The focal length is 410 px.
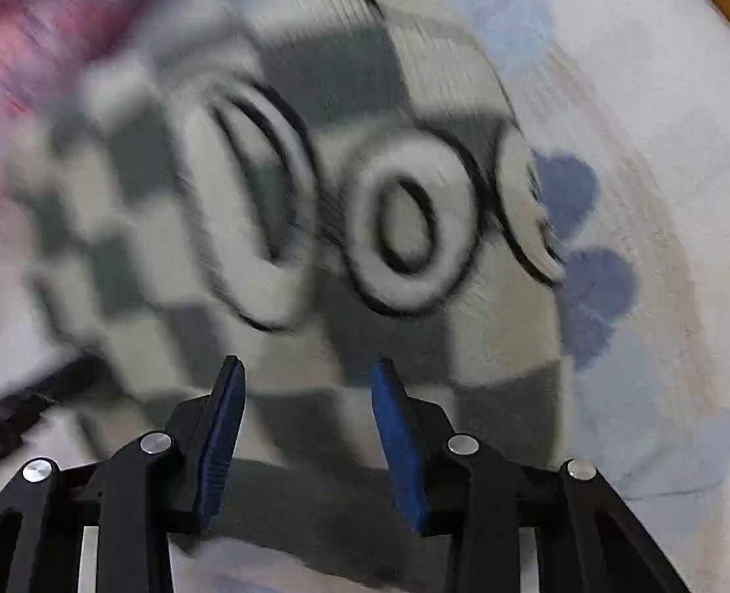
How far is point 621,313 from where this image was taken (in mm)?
222

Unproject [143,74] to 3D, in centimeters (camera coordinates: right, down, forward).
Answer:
(-11.7, -12.1, 17.3)

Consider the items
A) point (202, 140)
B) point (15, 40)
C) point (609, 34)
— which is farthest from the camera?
point (15, 40)

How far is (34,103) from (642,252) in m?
0.691

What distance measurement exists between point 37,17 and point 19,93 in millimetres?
115

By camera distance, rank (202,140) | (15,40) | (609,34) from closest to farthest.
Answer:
(202,140) < (609,34) < (15,40)

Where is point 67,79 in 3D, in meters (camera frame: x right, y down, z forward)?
(-0.392, -0.292, 0.382)

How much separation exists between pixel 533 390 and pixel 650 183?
17.0 centimetres

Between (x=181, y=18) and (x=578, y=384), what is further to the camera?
(x=181, y=18)

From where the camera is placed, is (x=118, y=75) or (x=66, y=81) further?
(x=66, y=81)

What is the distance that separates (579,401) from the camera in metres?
0.232

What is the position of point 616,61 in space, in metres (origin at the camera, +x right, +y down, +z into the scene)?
(0.188, -0.160, 0.215)

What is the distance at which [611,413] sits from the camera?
0.223 metres

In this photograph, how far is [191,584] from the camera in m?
0.358

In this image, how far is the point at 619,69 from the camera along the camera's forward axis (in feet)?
0.705

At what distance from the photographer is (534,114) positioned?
0.243 m

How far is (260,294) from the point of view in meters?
0.186

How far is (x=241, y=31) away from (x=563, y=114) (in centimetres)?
21.0

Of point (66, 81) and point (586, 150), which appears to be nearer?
point (586, 150)

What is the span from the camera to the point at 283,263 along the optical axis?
17.9 cm

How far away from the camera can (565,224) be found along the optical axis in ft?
0.781

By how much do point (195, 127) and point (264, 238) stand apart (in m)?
0.066

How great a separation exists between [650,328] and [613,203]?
0.082 metres
